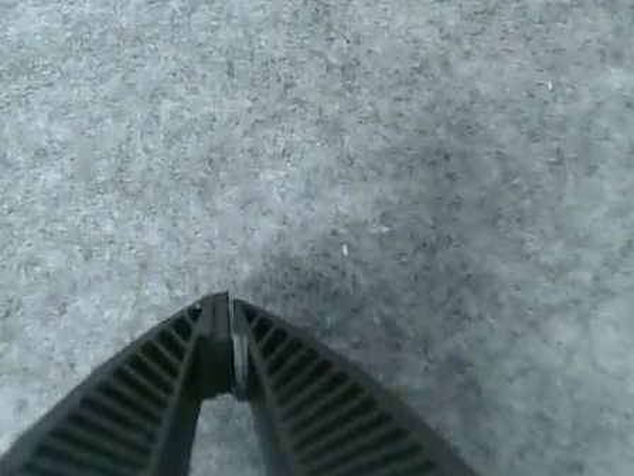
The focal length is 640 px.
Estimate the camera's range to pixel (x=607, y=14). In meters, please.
0.207 meters
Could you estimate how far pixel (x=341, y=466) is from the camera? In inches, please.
3.4 inches
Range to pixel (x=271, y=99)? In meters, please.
0.193 meters
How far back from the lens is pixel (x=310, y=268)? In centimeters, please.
17.5 centimeters
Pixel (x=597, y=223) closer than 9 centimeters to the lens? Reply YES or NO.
NO
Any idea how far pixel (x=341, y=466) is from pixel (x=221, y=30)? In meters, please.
0.155 meters
